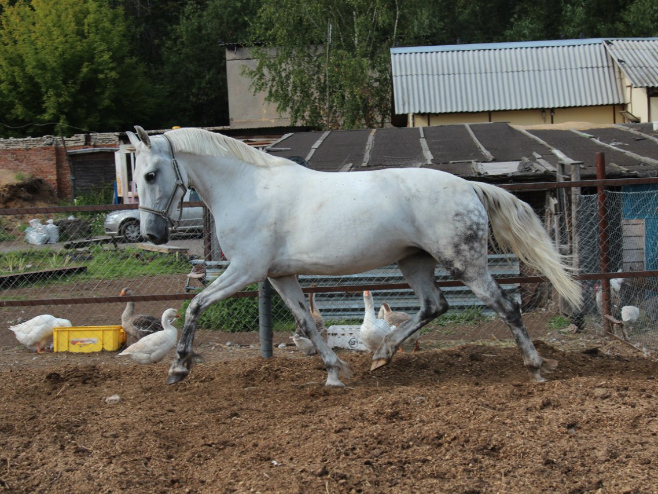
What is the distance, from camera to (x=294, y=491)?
3174 mm

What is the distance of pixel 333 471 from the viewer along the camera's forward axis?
11.0 feet

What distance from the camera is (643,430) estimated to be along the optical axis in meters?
3.79

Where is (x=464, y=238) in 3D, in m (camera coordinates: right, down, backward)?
(0.97, -0.06, -4.98)

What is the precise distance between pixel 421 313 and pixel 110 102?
29.6m

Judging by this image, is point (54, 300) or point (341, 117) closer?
point (54, 300)

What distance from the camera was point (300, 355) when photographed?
7.23m

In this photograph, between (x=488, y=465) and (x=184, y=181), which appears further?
(x=184, y=181)

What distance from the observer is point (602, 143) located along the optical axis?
11691 millimetres

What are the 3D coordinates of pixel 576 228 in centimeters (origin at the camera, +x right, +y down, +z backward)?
(287, -21, -802)

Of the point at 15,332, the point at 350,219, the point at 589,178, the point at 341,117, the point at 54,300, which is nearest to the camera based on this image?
the point at 350,219

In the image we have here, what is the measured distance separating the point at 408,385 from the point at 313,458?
6.03ft

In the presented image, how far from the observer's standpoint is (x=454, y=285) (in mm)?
6072

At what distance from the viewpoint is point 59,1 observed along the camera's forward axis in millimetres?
32466

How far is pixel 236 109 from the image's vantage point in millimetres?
31291

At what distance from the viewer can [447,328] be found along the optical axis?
28.4 ft

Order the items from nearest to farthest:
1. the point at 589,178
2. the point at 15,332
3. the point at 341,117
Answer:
the point at 15,332 → the point at 589,178 → the point at 341,117

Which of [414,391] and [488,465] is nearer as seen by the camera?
[488,465]

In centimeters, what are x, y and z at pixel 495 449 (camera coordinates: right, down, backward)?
(87, 105, -361)

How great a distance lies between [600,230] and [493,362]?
1.97 meters

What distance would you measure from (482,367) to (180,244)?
13.0 meters

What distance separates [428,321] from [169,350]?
258 centimetres

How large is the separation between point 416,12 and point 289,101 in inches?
231
